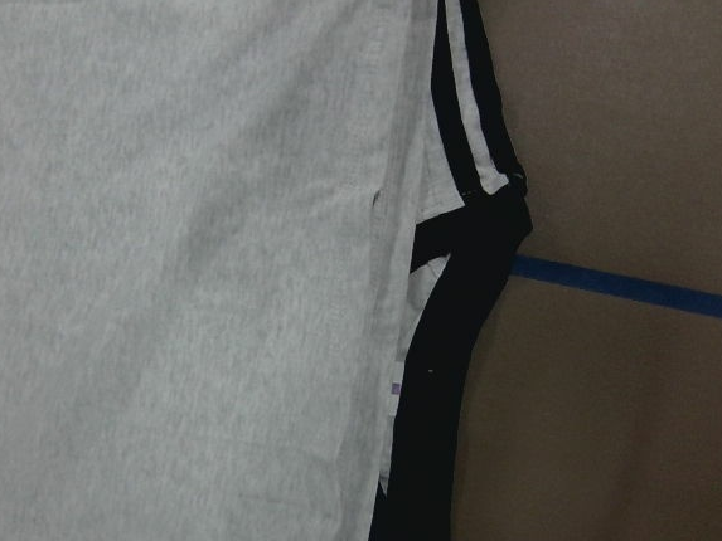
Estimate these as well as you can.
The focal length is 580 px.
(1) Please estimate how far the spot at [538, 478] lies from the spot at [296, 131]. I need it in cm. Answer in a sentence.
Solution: The segment joining the spot at [538, 478] and the spot at [296, 131] has a length of 20.0 cm.
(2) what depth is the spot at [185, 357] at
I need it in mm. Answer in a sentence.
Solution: The estimated depth of the spot at [185, 357] from the camera is 286 mm.
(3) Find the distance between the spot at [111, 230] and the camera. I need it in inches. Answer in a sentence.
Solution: In camera coordinates, the spot at [111, 230] has a depth of 11.7 in.
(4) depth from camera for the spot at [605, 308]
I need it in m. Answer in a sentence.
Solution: The camera is separated from the spot at [605, 308] by 0.266 m.
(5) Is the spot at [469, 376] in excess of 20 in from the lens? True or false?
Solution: False.
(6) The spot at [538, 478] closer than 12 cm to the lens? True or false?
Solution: False.
